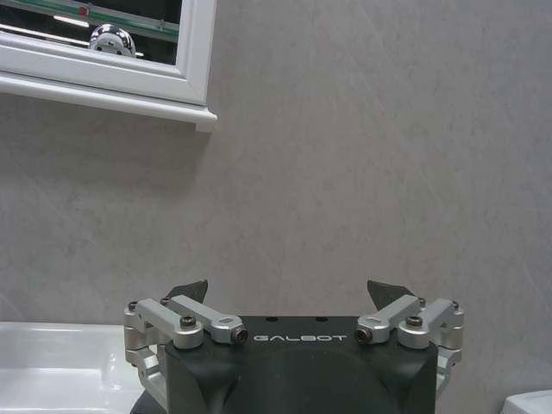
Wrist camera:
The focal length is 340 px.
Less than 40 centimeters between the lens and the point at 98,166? No.
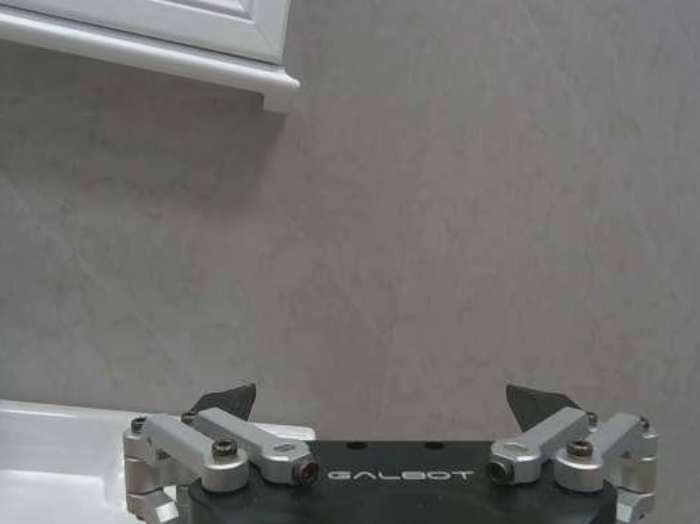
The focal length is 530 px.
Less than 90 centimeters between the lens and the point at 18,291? Yes.
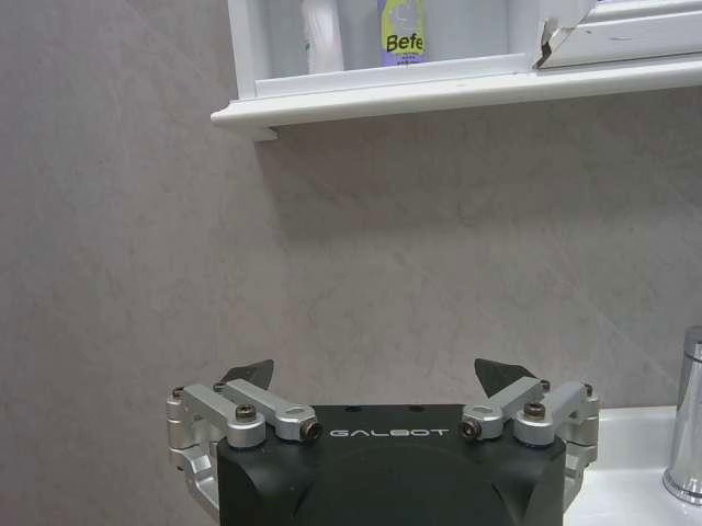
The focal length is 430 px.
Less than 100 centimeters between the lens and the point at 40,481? Yes.
